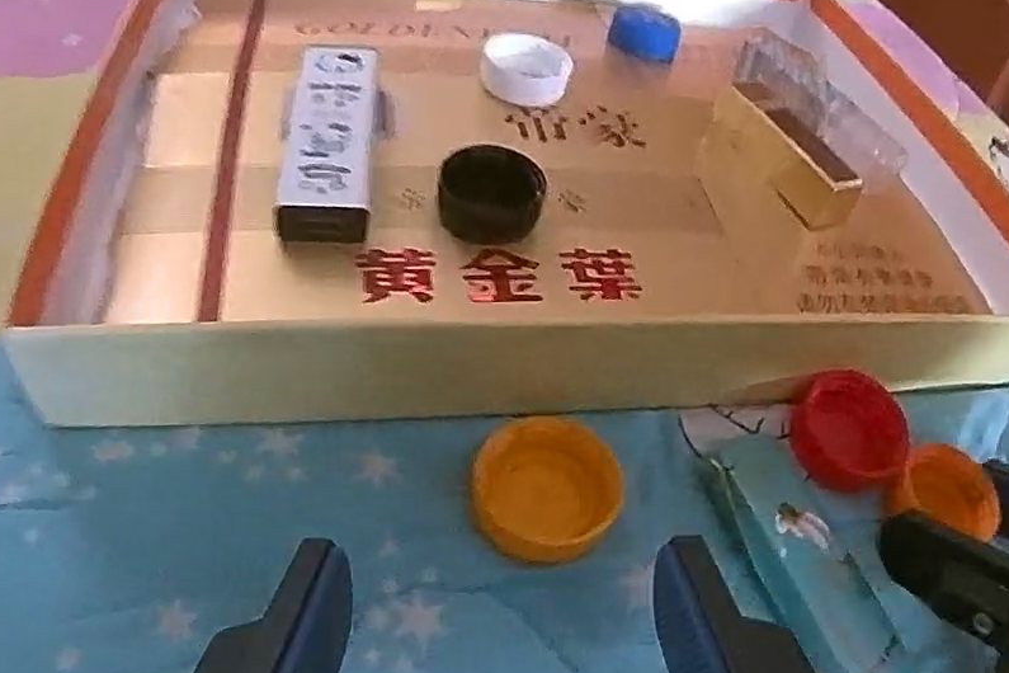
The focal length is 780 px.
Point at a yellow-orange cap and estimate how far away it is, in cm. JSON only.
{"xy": [546, 488], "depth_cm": 15.7}
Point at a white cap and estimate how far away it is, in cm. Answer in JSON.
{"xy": [526, 67], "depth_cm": 24.6}
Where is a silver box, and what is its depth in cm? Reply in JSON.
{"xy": [333, 140], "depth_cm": 20.7}
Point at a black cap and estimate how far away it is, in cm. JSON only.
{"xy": [494, 192], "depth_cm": 21.1}
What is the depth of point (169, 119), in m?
0.222
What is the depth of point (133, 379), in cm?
14.2
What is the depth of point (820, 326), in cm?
16.9
